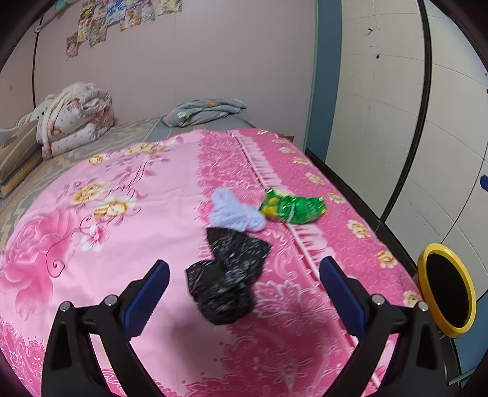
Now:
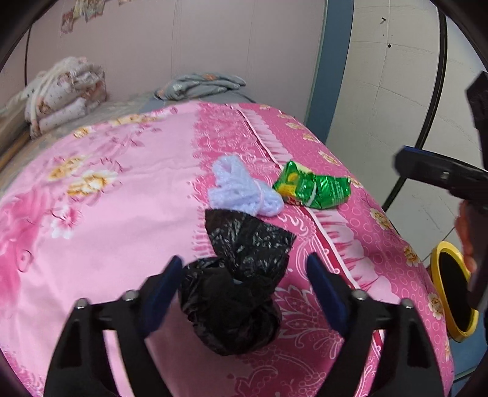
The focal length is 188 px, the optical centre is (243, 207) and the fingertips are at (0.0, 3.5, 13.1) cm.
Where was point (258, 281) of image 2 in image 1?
[240, 276]
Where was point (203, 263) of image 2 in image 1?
[204, 262]
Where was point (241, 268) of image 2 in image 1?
[230, 268]
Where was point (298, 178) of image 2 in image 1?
[277, 201]
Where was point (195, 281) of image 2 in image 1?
[198, 274]
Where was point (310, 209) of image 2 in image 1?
[291, 224]
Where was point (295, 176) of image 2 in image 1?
[274, 200]
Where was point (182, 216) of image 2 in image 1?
[190, 234]
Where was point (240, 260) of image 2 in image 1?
[230, 262]
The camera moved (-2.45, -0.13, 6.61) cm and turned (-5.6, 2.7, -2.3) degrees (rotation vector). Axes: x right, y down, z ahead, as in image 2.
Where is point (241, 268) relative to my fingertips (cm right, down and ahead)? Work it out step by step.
In image 1: (230, 268)
Lens distortion: too large to triangulate
Estimated depth ≈ 12.6 cm
Right of the camera ≈ -0.2 cm
Down from the camera ≈ 4.3 cm
From the fingertips = (right, down, depth) - fingertips = (-0.2, 4.3, 12.6) - (0.0, 3.5, 13.1) = (-0.2, 0.8, -0.5) cm
Between the fingers? yes
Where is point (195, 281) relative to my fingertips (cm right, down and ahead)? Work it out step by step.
In image 1: (198, 274)
Lens distortion: small
Without the rotation = (198, 274) rotated by (5.6, -2.7, 2.3) degrees = (188, 253)
Shift in y = 253 - 281 = -28 px
Pixels from centre = 253 - 207 = 46 px
Depth = (focal length × move down - pixels from centre × move ahead) / shift = (188 × (-0.13) - 46 × 6.61) / (-28) = (-24.44 - 304.06) / (-28) = -328.5 / (-28) = 11.7 cm
Right of the camera ≈ -3.3 cm
Down from the camera ≈ 5.0 cm
From the fingertips = (right, down, depth) - fingertips = (-3.3, 5.0, 11.7) - (0.0, 3.5, 13.1) = (-3.3, 1.5, -1.4) cm
Between the fingers? maybe
